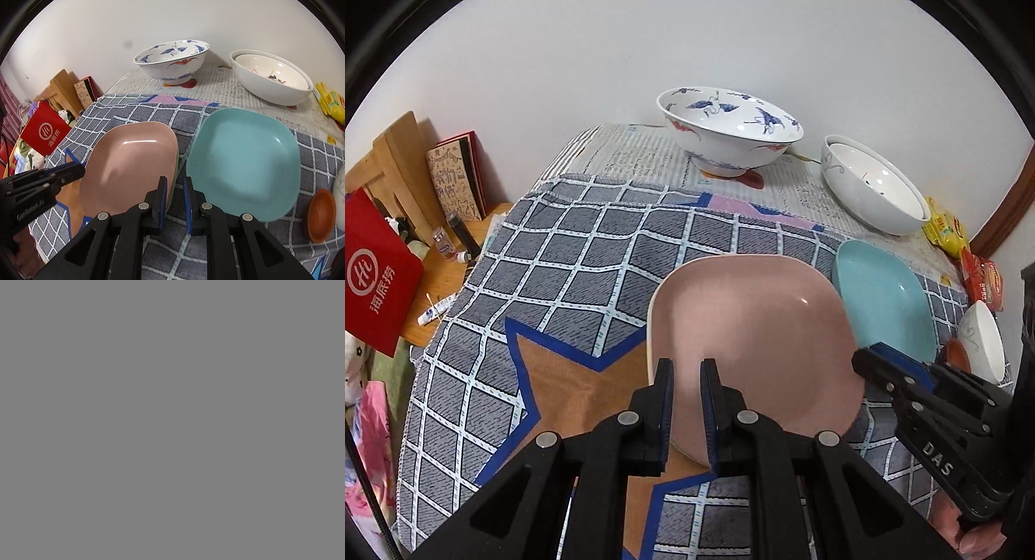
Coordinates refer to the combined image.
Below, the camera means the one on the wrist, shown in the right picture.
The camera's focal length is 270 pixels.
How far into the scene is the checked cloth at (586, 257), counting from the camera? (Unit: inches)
Somewhere near 8.2in.
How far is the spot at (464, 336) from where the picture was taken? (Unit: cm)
Its depth is about 14.5cm.
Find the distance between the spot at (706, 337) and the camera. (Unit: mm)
I'd say 176mm.
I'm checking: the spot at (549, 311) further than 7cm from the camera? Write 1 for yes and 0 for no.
1
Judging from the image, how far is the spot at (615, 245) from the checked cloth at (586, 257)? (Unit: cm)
Around 2.7cm.
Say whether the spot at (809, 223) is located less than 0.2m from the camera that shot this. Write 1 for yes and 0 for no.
0
